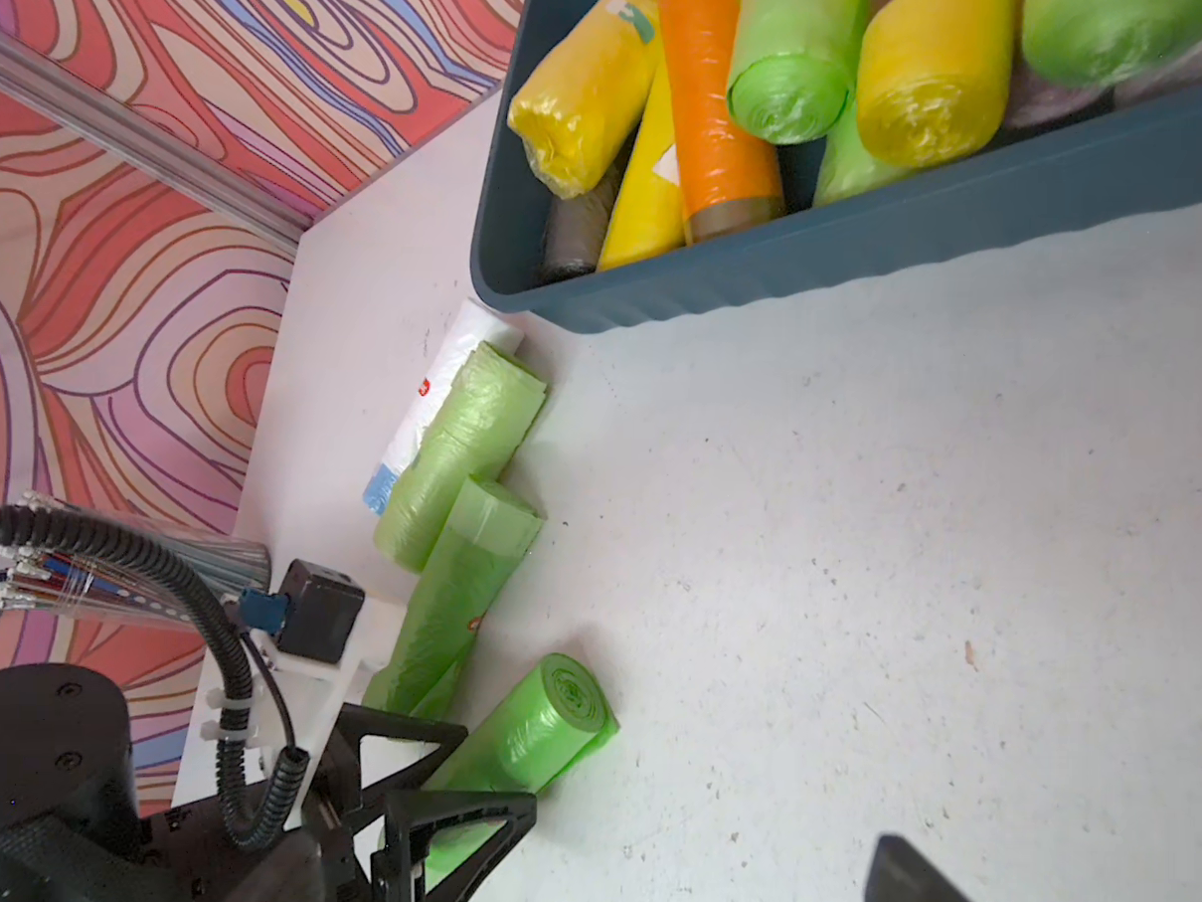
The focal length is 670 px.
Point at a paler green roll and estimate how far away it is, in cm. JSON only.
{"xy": [480, 425], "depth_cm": 39.6}
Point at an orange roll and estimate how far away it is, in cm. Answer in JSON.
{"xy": [726, 163], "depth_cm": 29.3}
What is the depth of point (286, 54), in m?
0.604
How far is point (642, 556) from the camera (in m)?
0.338
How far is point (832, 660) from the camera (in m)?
0.263
